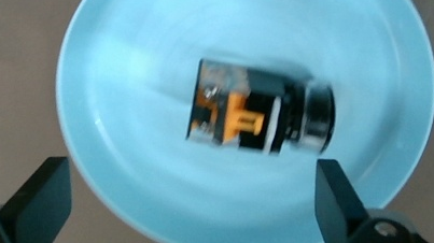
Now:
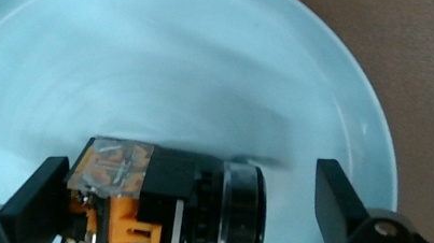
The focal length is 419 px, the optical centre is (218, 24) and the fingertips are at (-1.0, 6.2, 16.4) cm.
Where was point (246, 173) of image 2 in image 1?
[320, 87]
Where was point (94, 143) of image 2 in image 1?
[203, 63]
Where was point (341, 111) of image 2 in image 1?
[395, 41]
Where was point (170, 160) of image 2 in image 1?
[263, 76]
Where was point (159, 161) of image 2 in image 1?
[256, 76]
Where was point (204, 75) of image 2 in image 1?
[285, 12]
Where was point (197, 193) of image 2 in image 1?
[289, 94]
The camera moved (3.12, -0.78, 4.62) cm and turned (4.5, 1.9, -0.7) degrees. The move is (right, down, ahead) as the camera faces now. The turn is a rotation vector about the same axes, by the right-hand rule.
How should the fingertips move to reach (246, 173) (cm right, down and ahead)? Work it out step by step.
Match in image 1: (320, 87)
Lens distortion: small
Without the rotation = (320, 87) rotated by (-4.5, -1.9, 0.7) degrees = (306, 122)
Disparity in x = 306 - 246 = 60 px
Pixels from centre = 306 - 218 = 88 px
Depth = (focal length * move right - pixels from centre * move ahead) / disparity = (419 * 3.12 - 88 * 4.62) / 60 = (1307.28 - 406.56) / 60 = 900.72 / 60 = 15.0 cm
Right of the camera = (x - centre x) * depth / focal length = (246 - 218) * 15.0 / 419 = 1.0 cm
Down from the camera = (y - centre y) * depth / focal length = (173 - 24) * 15.0 / 419 = 5.3 cm
Offset = (right, down, depth) - fingertips = (1.0, 5.3, 15.0) - (-1.0, 6.2, 16.4) = (2.0, -0.9, -1.4) cm
Between the fingers? maybe
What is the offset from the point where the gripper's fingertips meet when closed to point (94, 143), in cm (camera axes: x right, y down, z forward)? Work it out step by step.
Match in image 1: (203, 63)
Lens distortion: small
Without the rotation = (203, 63) rotated by (-4.5, -1.9, 0.7) degrees = (188, 96)
Disparity in x = 188 - 94 = 94 px
Pixels from centre = 188 - 218 = -30 px
Depth = (focal length * move right - pixels from centre * move ahead) / disparity = (419 * 3.12 - (-30) * 4.62) / 94 = (1307.28 - (-138.6)) / 94 = 1445.88 / 94 = 15.4 cm
Right of the camera = (x - centre x) * depth / focal length = (94 - 218) * 15.4 / 419 = -4.6 cm
Down from the camera = (y - centre y) * depth / focal length = (143 - 24) * 15.4 / 419 = 4.4 cm
Offset = (right, down, depth) - fingertips = (-4.6, 4.4, 15.4) - (-1.0, 6.2, 16.4) = (-3.6, -1.8, -1.0) cm
Between the fingers? no
